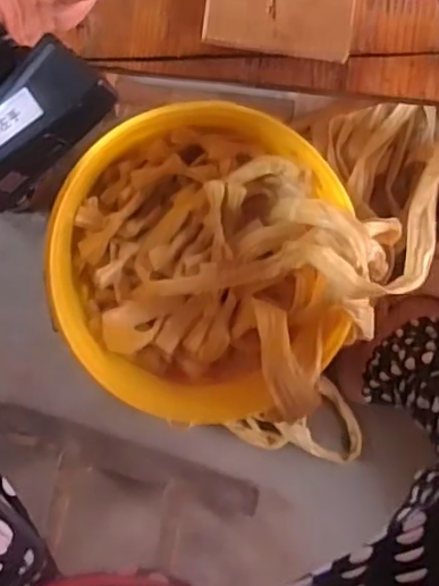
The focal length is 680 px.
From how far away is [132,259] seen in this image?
62.1 centimetres

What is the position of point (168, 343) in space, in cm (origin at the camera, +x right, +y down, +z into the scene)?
(-4.7, 4.2, 62.2)

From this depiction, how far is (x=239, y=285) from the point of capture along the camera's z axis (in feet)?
2.01

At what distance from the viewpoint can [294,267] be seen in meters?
0.59

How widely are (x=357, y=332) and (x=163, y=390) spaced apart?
172 millimetres

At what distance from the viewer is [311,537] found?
0.85m

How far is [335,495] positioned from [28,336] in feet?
1.33

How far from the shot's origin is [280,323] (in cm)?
56.9

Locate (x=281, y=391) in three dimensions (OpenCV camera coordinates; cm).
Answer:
(4.8, 7.4, 55.2)

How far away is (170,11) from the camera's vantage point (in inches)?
13.25

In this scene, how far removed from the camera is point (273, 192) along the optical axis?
1.990 feet

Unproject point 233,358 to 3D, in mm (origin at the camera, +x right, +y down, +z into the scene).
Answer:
(12, 58, 662)

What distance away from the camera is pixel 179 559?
84.5 cm

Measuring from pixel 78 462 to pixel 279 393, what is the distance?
0.33 m

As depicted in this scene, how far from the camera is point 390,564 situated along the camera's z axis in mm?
436

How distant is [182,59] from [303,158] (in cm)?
24.6

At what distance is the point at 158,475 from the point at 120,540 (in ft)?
0.27
